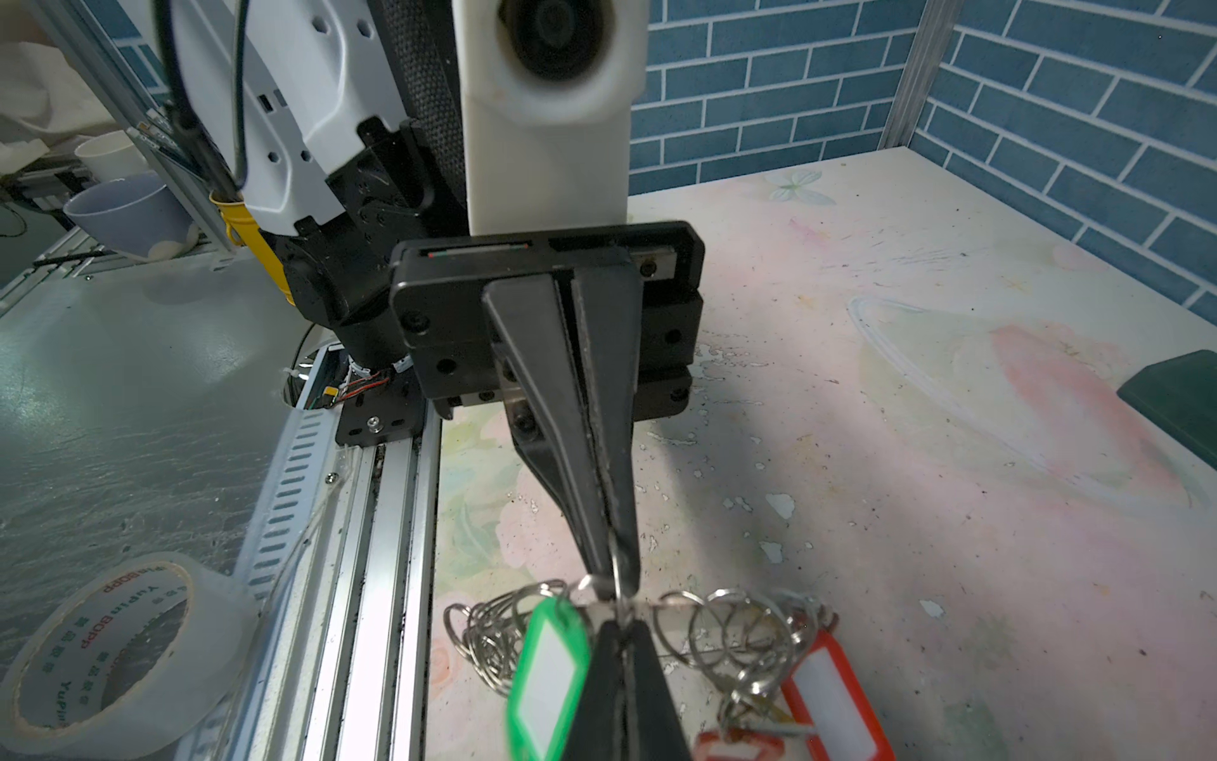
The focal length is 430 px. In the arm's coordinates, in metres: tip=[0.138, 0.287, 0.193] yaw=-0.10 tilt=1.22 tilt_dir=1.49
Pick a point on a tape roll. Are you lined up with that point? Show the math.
Tape roll: at (154, 577)
Going straight down, the gripper lands at: (633, 752)
Gap right in the picture ≈ -0.294 m
Gap up in the picture ≈ 0.082 m
Picture right, in the arm's axes = (cos(yaw), sin(yaw)) = (cos(-0.10), sin(-0.10)) = (0.995, -0.100)
Picture up, in the arm's axes = (-sin(yaw), cos(yaw)) = (0.100, 0.995)
Move = gap right · picture right + gap up · picture up = -0.294 · (0.995, -0.100) + 0.082 · (0.100, 0.995) = (-0.284, 0.111) m
New position = tip + move = (0.138, 0.287) + (-0.284, 0.111) = (-0.146, 0.398) m
Length of the move = √((-0.284)² + 0.111²) = 0.305 m
Lined up (within 0.02 m)? 0.305 ≥ 0.02, so no
